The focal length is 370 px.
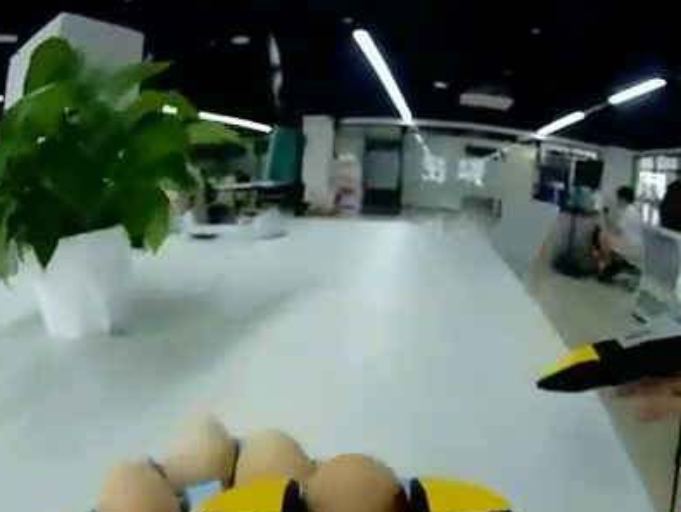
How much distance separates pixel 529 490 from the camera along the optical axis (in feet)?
0.553

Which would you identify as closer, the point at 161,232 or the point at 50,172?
the point at 50,172

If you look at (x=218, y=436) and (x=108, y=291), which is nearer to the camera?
(x=218, y=436)

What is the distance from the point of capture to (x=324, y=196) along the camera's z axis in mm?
5873

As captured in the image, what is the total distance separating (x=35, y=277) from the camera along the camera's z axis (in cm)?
33.8

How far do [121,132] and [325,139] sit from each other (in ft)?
18.622

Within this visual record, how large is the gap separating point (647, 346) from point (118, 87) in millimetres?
524

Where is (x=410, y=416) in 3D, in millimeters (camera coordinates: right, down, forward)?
(53, 119, 254)

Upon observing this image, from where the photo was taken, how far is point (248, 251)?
83.1cm

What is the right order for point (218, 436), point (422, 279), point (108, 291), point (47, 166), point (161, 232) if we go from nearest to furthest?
point (218, 436) → point (47, 166) → point (108, 291) → point (161, 232) → point (422, 279)

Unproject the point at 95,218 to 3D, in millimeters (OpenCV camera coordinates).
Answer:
(-252, -47, 319)

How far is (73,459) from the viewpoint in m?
0.174

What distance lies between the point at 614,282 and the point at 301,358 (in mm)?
4441

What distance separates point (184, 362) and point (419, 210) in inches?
222.80

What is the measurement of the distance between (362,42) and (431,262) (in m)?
3.792

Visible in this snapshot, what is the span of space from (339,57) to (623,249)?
4.034m

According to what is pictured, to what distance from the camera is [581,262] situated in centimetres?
373.9

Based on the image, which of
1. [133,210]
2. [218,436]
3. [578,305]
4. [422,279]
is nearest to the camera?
[218,436]

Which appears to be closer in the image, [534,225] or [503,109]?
[534,225]

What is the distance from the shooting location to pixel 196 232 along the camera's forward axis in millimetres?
1044

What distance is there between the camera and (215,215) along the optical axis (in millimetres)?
1095

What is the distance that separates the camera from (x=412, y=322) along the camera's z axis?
0.441 m

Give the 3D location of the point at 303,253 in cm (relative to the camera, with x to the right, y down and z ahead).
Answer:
(-8.2, -0.6, 81.2)
